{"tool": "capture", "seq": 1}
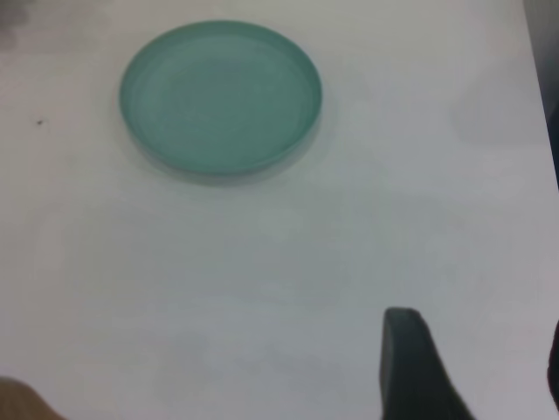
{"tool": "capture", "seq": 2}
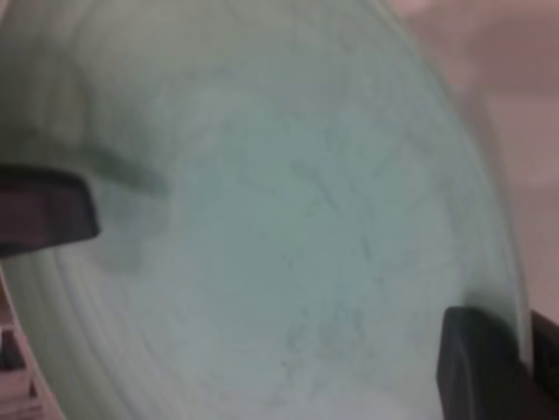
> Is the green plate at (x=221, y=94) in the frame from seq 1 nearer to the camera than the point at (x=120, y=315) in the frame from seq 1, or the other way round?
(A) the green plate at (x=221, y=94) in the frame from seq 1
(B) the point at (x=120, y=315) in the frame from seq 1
B
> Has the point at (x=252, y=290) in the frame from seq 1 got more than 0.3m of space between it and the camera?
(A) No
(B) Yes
B
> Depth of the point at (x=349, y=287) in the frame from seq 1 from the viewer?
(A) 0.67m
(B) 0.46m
B
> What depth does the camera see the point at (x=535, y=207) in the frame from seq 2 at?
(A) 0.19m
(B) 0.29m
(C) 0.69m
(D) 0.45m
A
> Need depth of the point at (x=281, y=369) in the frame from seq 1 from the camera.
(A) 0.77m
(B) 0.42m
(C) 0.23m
B
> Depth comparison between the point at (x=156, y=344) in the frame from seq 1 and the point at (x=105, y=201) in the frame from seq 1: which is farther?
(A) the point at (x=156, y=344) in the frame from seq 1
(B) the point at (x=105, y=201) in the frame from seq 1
B
